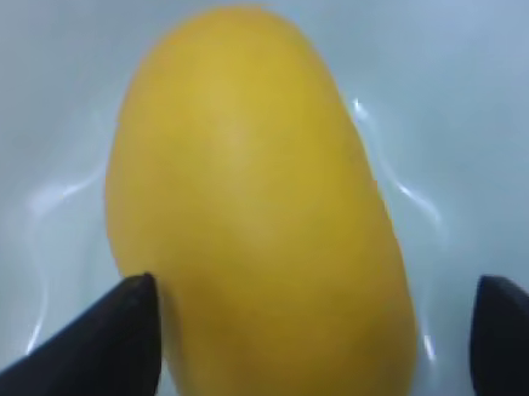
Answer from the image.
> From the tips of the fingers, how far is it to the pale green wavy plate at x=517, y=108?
0.077 m.
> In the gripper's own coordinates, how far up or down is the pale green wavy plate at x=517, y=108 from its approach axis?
Up 0.030 m.
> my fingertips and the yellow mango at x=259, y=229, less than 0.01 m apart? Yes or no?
No.
